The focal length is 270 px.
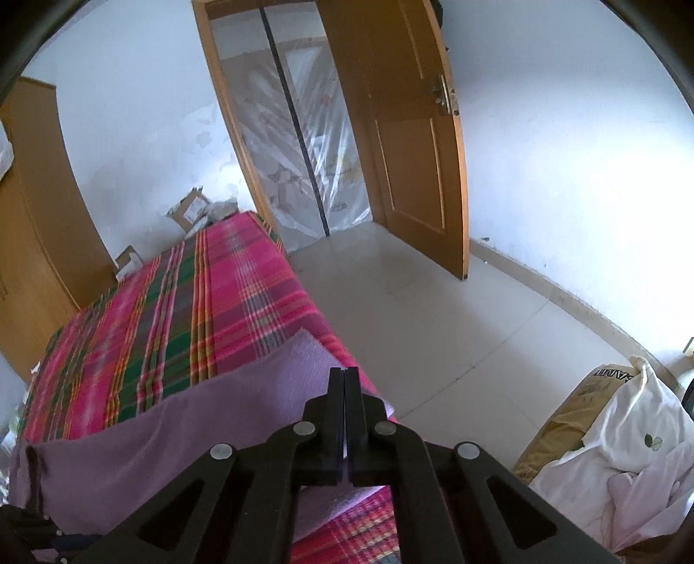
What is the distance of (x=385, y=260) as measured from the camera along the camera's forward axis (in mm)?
1657

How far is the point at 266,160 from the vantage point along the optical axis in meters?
1.569

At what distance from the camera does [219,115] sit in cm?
106.0

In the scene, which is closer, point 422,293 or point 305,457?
point 305,457

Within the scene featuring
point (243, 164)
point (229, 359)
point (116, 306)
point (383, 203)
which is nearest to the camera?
point (229, 359)

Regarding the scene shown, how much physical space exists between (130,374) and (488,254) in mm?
1594

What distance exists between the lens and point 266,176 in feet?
5.345

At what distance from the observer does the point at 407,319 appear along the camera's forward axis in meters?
1.228

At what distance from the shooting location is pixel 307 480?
0.063 metres

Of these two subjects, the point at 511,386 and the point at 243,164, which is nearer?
the point at 511,386

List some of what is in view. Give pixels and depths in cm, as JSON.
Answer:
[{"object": "garment", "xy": [216, 411], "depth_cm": 16.7}, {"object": "plastic-sheeted doorway", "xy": [303, 152], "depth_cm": 165.0}, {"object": "wooden door", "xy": [412, 152], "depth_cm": 119.6}, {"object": "tiled floor", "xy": [433, 326], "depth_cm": 115.2}, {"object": "bed", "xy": [195, 303], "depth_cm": 32.3}]

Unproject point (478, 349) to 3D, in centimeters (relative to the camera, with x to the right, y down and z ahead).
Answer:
(55.4, 18.6, 99.7)

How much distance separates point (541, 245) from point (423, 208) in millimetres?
676

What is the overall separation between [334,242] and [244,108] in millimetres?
1223

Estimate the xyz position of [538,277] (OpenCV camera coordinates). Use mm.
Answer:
(971, -135, 1075)

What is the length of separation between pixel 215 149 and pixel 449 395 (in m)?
1.640

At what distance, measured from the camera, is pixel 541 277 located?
1055mm

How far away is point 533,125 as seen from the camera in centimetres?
68.9
